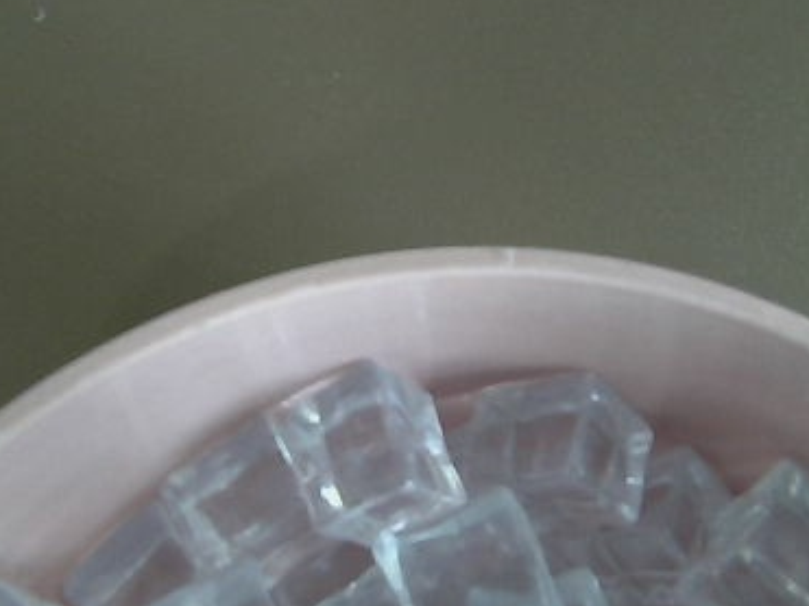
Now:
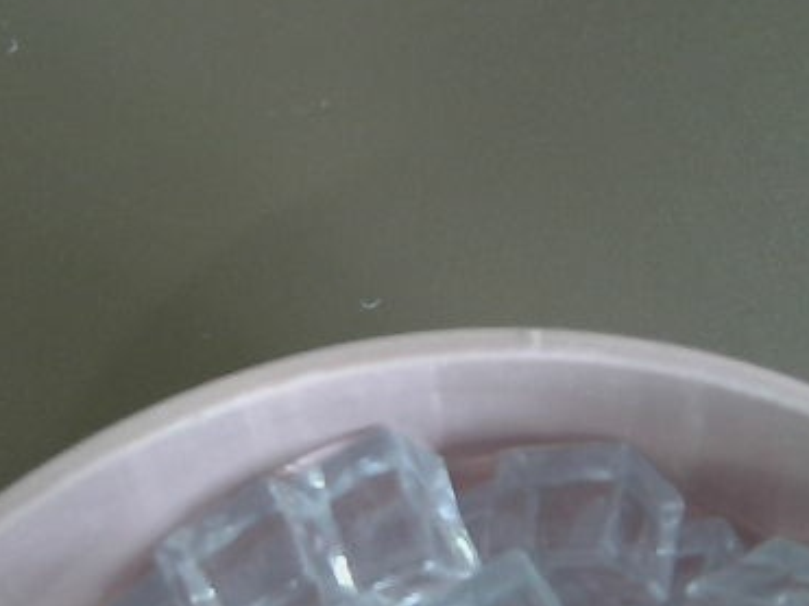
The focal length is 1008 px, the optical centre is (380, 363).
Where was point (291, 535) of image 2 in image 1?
[286, 467]
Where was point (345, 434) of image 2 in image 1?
[336, 368]
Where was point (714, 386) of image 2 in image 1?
[678, 306]
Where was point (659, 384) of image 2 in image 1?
[628, 306]
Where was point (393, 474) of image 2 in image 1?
[381, 409]
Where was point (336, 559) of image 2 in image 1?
[328, 488]
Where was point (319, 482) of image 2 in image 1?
[314, 416]
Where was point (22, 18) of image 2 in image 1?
out of view
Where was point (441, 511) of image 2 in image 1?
[427, 444]
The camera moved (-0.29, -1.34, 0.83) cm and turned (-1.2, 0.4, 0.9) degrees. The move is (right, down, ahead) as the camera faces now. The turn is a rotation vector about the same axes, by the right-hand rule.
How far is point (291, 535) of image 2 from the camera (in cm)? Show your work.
In image 1: (286, 467)
Lens distortion: small
Corrected for the turn = (286, 467) rotated by (1.2, -0.4, -0.9) degrees = (281, 447)
Parallax in y = 447 - 535 = -88 px
Pixels from centre = 447 - 363 = 84 px
Depth = (focal length * move down - pixels from centre * move ahead) / parallax = (1008 * (-1.34) - 84 * 0.83) / (-88) = (-1350.72 - 69.72) / (-88) = -1420.44 / (-88) = 16.1 cm
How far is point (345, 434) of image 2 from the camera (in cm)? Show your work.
In image 1: (336, 368)
Lens distortion: small
Corrected for the turn = (336, 368) rotated by (1.2, -0.4, -0.9) degrees = (329, 348)
Parallax in y = 348 - 434 = -86 px
Pixels from centre = 348 - 363 = -15 px
Depth = (focal length * move down - pixels from centre * move ahead) / parallax = (1008 * (-1.34) - (-15) * 0.83) / (-86) = (-1350.72 - (-12.45)) / (-86) = -1338.27 / (-86) = 15.6 cm
